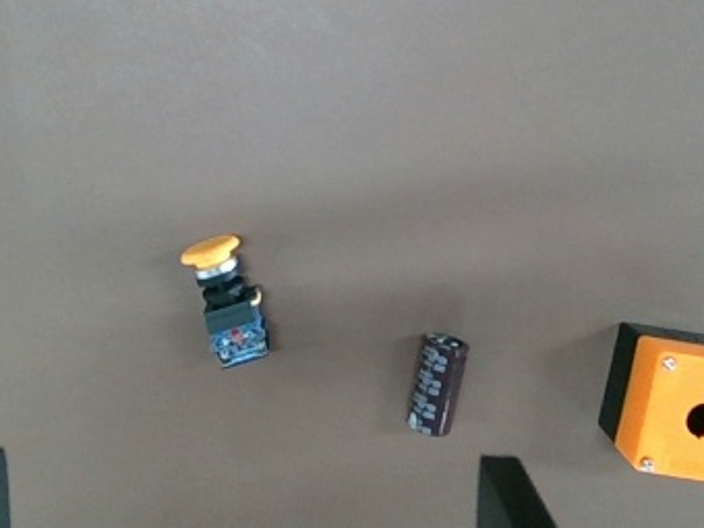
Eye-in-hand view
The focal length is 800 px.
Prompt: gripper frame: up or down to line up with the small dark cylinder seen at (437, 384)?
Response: To aim directly at the small dark cylinder seen at (437, 384), the end effector must shift, in its own frame, down.

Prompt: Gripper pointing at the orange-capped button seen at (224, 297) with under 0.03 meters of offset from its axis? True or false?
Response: False

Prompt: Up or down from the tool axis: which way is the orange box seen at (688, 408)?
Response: For pointing at the orange box seen at (688, 408), the required vertical shift in the tool frame is down.

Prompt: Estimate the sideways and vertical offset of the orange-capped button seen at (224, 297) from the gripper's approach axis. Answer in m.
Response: To line the gripper up with the orange-capped button seen at (224, 297) in its own frame, it should move 0.036 meters to the left and 0.053 meters down.

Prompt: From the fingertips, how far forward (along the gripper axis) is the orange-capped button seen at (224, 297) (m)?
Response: The along-axis distance from the fingertips to the orange-capped button seen at (224, 297) works out to 0.343 meters.

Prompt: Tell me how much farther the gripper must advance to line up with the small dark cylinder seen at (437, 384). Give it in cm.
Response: In the pointing direction, the distance still to close between the jaws and the small dark cylinder seen at (437, 384) is 34.3 centimeters.

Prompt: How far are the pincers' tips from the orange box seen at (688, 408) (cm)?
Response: Right now, the orange box seen at (688, 408) is 40.9 centimeters from the gripper tips.

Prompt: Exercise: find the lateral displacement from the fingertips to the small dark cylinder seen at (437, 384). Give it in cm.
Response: Compared with the fingertips, the small dark cylinder seen at (437, 384) sits off to the side by 10.1 centimeters to the right.

